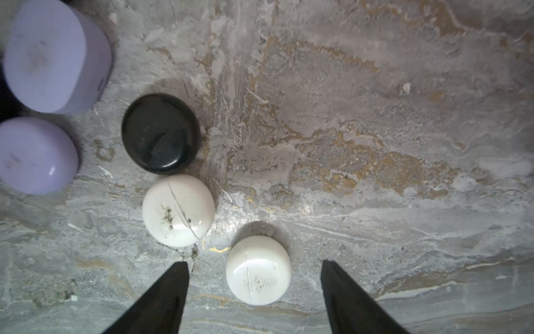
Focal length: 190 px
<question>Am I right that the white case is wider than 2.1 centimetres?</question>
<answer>yep</answer>
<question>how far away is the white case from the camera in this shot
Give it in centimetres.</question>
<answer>13.3 centimetres</answer>
